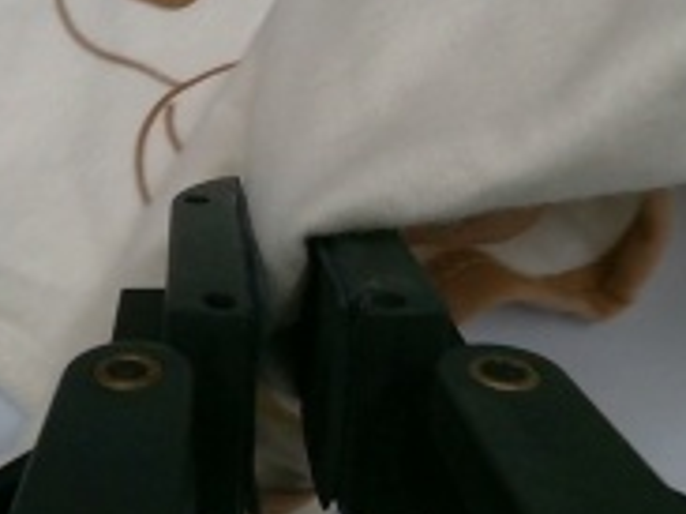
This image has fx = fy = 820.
Depth order question: does the surface at (481, 309) come after the surface at (69, 433) going away from the camera?
Answer: yes
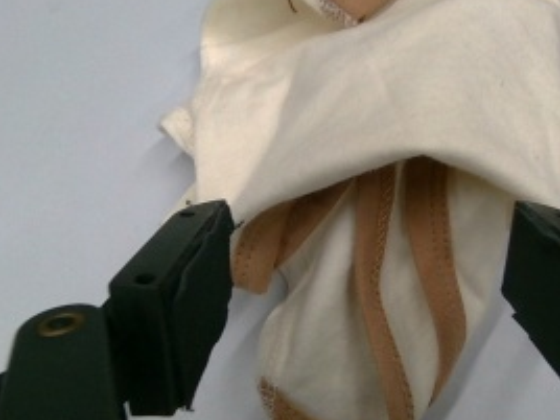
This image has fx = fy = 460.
Depth order question: does the surface at (95, 197) come after the surface at (47, 74) going away from the camera?
Answer: no
